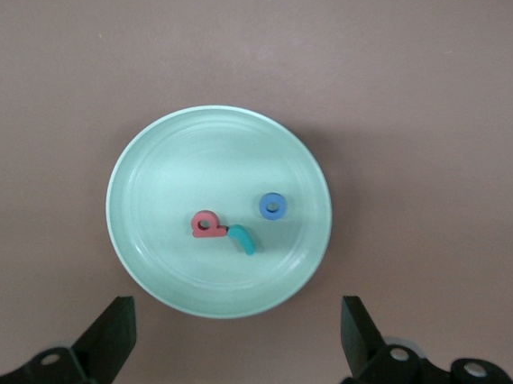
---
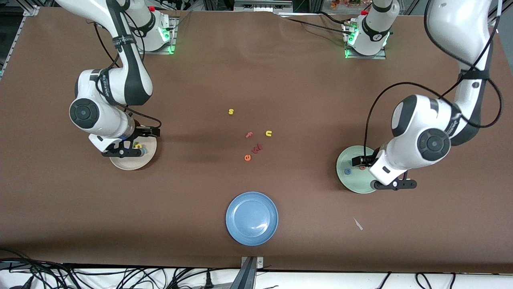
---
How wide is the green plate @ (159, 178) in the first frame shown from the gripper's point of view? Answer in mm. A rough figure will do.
I'd say 199 millimetres.
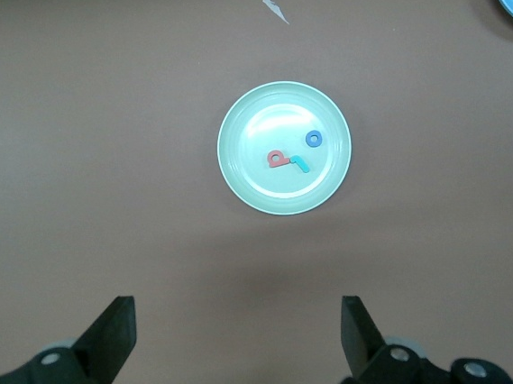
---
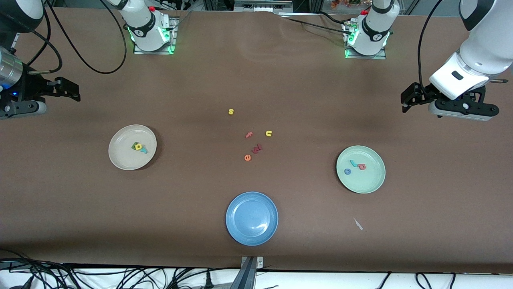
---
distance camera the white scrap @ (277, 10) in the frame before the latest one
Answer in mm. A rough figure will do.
534 millimetres from the camera.
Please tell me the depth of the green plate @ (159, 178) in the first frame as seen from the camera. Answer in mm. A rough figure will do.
Maybe 319 millimetres.
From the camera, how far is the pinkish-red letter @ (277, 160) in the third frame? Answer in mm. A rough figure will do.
538 millimetres or so.
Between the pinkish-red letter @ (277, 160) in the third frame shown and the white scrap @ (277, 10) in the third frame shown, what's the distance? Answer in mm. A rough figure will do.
It comes to 230 millimetres.
